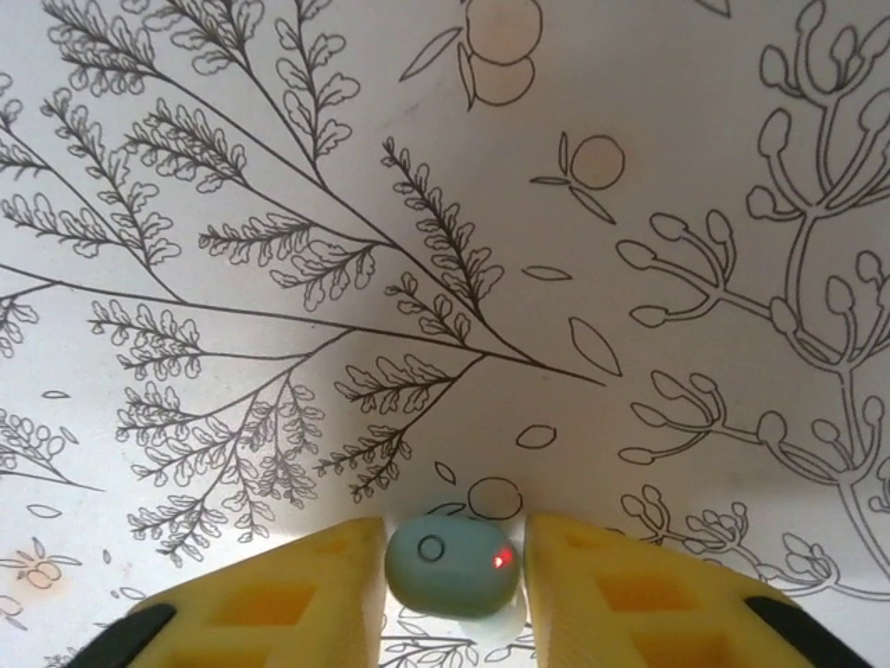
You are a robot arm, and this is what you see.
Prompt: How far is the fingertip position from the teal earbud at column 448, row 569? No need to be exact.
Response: 1 cm

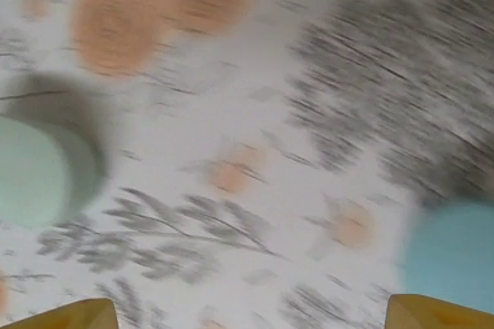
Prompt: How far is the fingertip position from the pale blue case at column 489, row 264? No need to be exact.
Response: 8 cm

